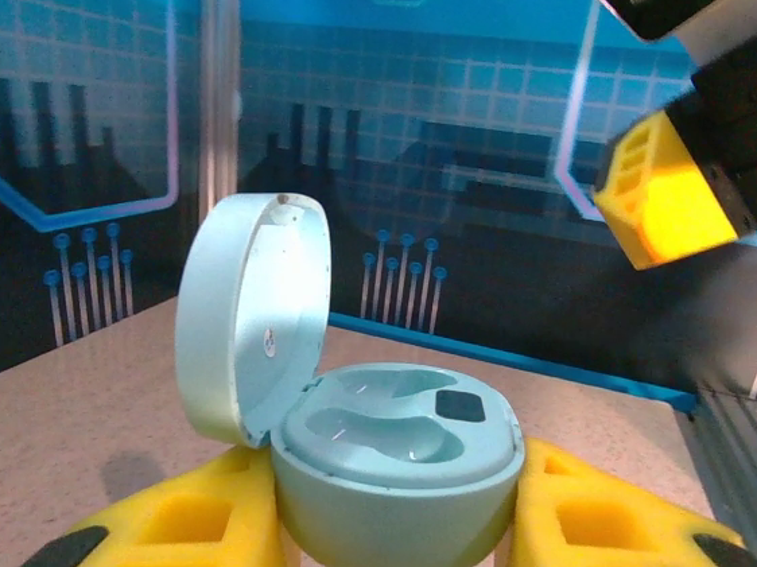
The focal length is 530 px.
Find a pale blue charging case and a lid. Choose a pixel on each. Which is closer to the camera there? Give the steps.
Pale blue charging case: at (360, 469), depth ≈ 6.7 cm
Lid: at (252, 303), depth ≈ 9.3 cm
Depths: 6.7 < 9.3
Answer: pale blue charging case
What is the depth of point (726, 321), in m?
0.652
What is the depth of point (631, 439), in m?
0.550
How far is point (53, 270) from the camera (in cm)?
59.0
